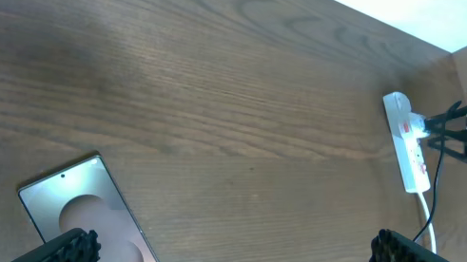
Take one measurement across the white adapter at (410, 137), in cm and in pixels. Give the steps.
Real span ~ 20.3 cm
Edge pixels: (399, 92), (424, 191)
Span in pixels = sqrt((424 - 399)**2 + (191 - 92)**2) = 102 px
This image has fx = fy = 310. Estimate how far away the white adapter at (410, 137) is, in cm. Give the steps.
Depth = focal length * real span / span in pixels = 310 * 20.3 / 102 = 61.7 cm
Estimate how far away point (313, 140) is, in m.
0.503
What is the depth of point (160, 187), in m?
0.345
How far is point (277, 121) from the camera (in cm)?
47.0
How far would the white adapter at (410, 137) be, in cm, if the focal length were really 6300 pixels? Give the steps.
Depth = focal length * real span / span in pixels = 6300 * 20.3 / 102 = 1253.8 cm
